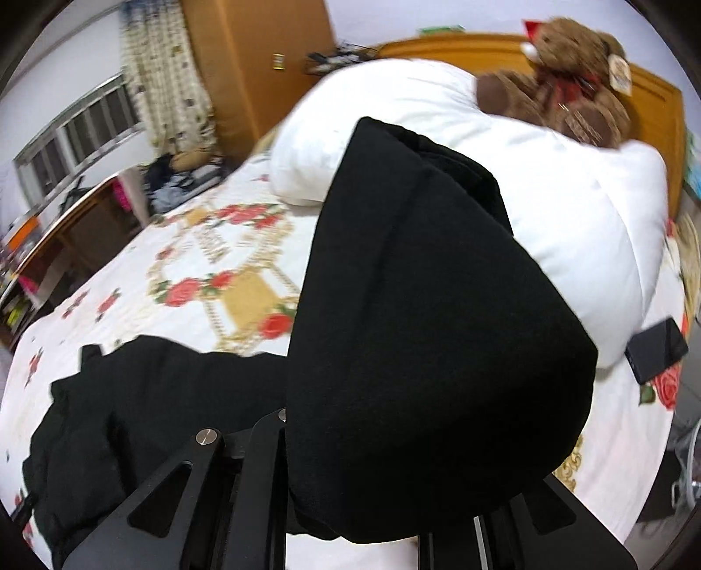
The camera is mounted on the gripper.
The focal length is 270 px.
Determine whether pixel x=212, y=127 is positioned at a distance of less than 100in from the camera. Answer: yes
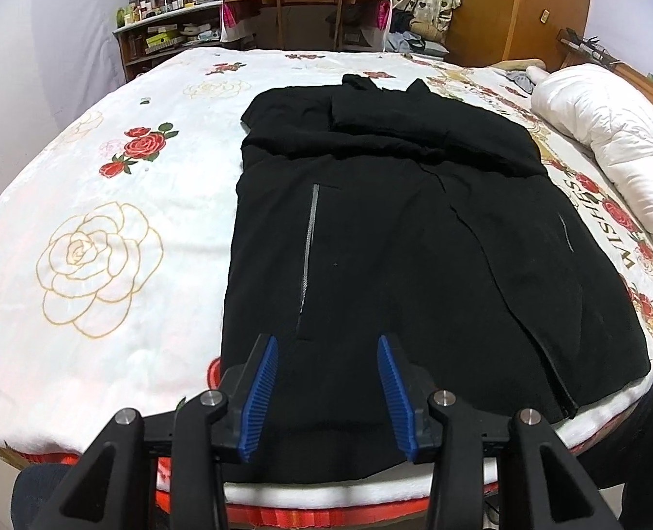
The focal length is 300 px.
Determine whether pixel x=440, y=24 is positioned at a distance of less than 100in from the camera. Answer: yes
